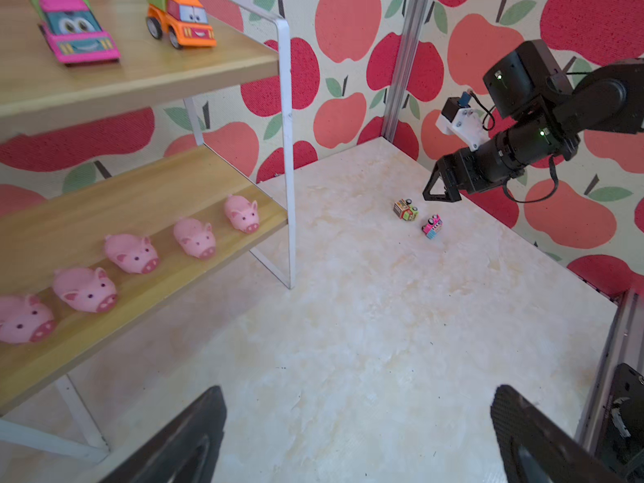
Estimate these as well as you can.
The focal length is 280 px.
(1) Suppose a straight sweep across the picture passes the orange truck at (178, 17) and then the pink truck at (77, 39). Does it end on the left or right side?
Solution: left
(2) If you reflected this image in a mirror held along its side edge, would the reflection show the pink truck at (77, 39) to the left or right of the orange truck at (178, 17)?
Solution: right
